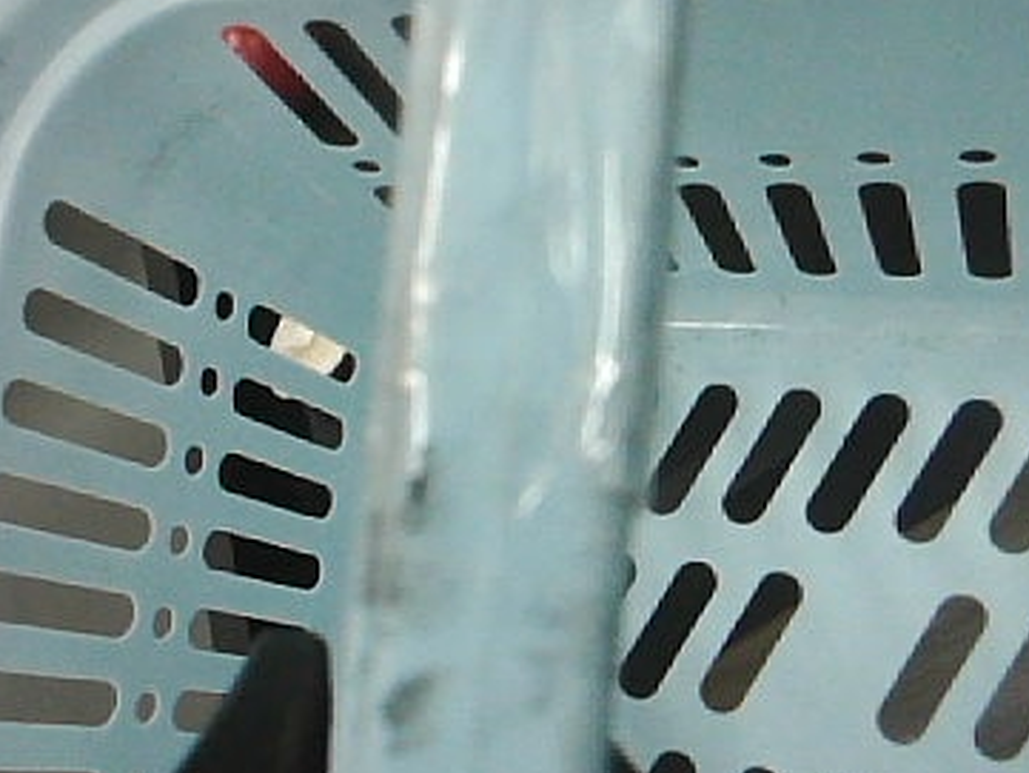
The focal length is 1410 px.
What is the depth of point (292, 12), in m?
0.235
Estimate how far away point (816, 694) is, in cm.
30.4
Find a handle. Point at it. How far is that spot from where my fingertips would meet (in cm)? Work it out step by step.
Where the fingertips would meet: at (399, 719), depth ≈ 12.0 cm
Handle: at (514, 318), depth ≈ 7.7 cm
Forward = object depth - fingertip depth = 7.7 - 12.0 = -4.3 cm
Right of the fingertips ≈ 0.6 cm
Down from the fingertips ≈ -3.3 cm
Distance = sqrt(forward^2 + right^2 + down^2) = sqrt((-4.3)^2 + 0.6^2 + (-3.3)^2) = 5.5 cm
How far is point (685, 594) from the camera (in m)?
0.325
